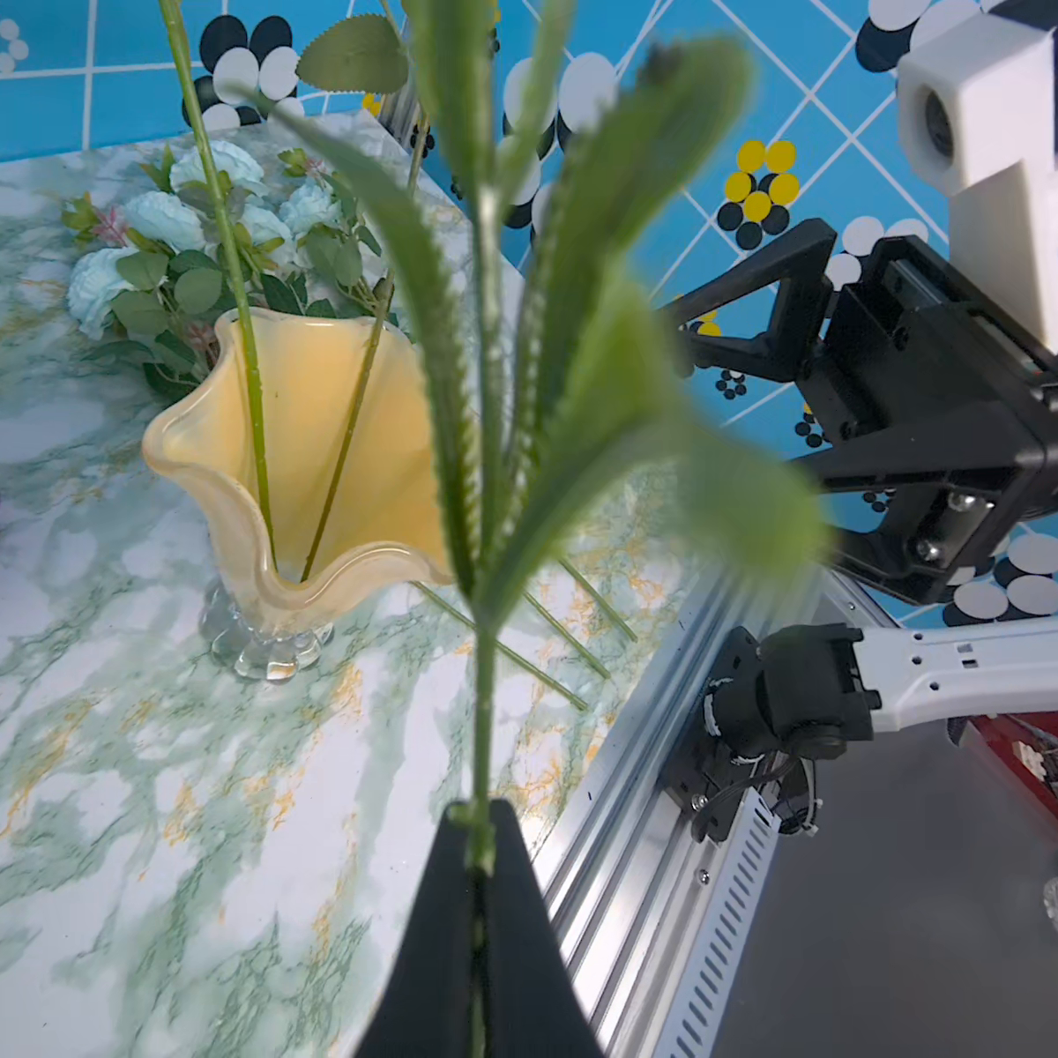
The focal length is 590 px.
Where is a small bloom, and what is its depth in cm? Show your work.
Pixel: (99, 280)
Edge pixels: (76, 319), (122, 248)
Size in pixels = √((122 - 76)² + (319 - 248)²) = 85 px
Actual size ≈ 6.3 cm
Distance = focal length × actual size / size in pixels = 590 × 6.3 / 85 = 43.7 cm
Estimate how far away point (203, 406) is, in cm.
24.3
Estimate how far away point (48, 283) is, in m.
0.491
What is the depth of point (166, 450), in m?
0.232
